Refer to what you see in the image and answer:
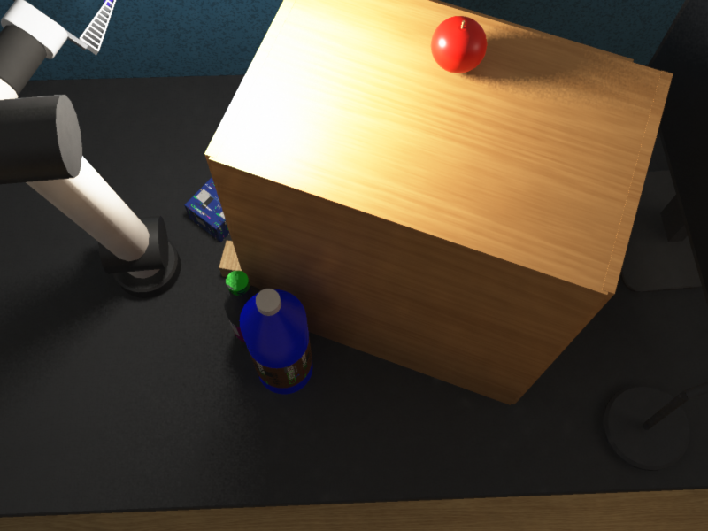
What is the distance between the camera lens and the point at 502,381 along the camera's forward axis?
115.0cm

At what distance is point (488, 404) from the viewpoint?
124.0 centimetres

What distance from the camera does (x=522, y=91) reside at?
0.873 metres

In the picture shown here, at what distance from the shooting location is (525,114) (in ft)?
2.828

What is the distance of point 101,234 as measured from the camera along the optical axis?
3.410 ft

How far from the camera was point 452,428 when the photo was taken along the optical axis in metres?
1.225

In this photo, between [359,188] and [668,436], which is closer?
[359,188]

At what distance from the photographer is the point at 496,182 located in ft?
2.721

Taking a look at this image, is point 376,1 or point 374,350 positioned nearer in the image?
point 376,1

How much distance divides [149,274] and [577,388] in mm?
704

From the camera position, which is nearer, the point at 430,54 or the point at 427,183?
the point at 427,183

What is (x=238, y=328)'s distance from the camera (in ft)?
3.844

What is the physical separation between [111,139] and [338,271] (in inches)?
25.03

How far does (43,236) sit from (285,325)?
0.564 meters

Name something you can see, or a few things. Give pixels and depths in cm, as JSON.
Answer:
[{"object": "bottle", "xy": [278, 340], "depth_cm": 101.5}]

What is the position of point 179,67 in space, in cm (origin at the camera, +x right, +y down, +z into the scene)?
(-36.8, -41.7, 167.2)

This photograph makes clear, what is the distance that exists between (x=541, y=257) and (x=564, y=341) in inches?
6.82

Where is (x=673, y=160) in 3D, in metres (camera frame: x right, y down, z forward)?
(0.513, -0.168, 1.273)
